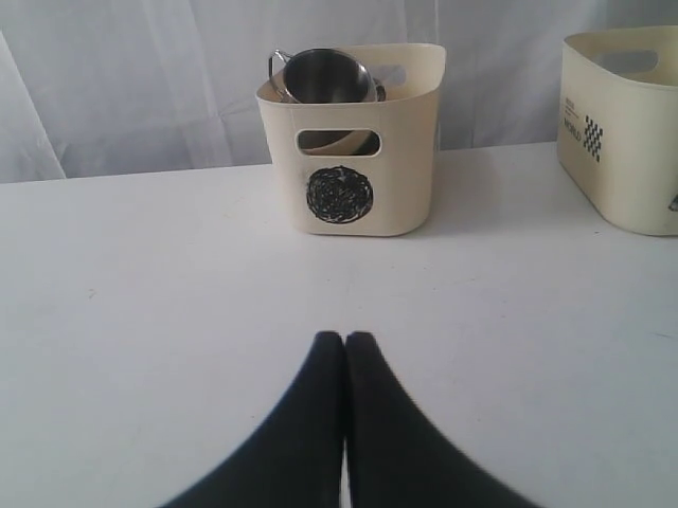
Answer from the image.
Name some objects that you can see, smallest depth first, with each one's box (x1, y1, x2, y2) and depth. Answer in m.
beige storage basket: [557, 26, 678, 235], 0.461 m
beige storage basket: [257, 44, 446, 236], 0.490 m

